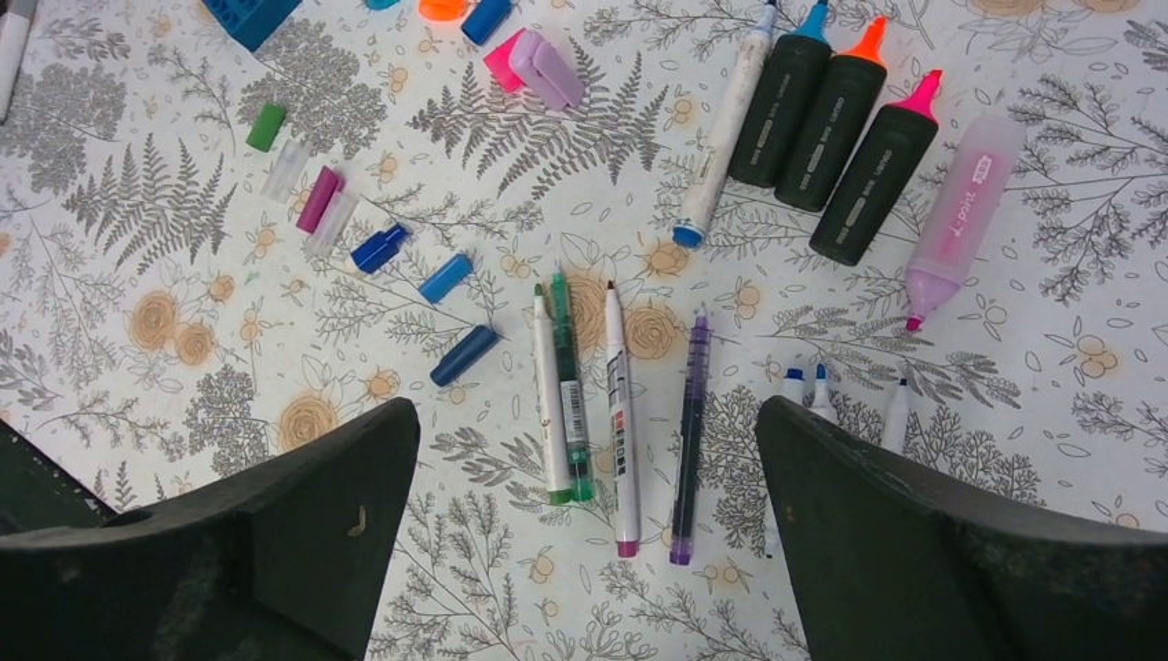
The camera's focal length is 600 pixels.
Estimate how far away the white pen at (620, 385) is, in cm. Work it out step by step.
Physical span ≈ 12.8 cm
Edges: (616, 290), (629, 556)
Apparent span = √((629 - 616)² + (556 - 290)²) = 266 px
Distance = focal length × physical span / apparent span = 600 × 12.8 / 266 = 28.9 cm
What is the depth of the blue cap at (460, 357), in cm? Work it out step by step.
Physical span ≈ 4.1 cm
Edges: (434, 382), (490, 330)
Apparent span = √((490 - 434)² + (382 - 330)²) = 76 px
Distance = focal length × physical span / apparent span = 600 × 4.1 / 76 = 32.4 cm
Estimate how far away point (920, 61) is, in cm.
28.7
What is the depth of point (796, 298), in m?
0.284
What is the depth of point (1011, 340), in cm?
25.6
